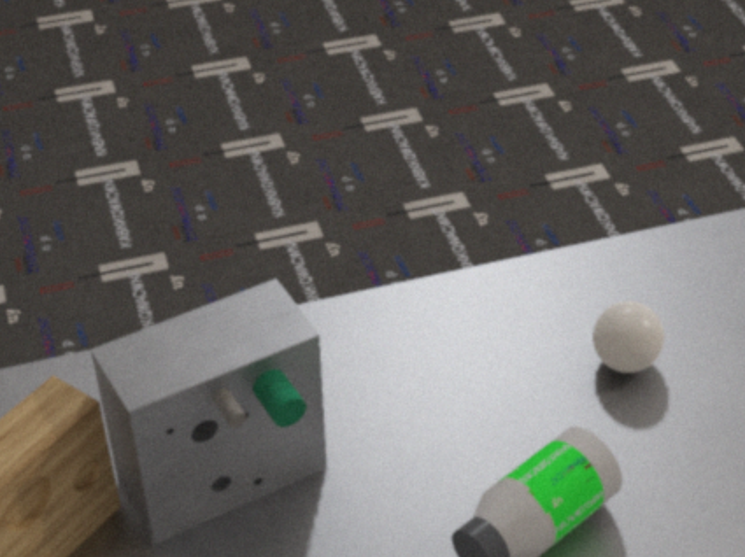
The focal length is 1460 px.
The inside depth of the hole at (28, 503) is 6 mm.
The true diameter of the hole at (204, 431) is 15 mm.
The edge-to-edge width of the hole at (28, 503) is 31 mm.
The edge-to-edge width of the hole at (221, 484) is 12 mm.
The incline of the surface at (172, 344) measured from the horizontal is 0 degrees.
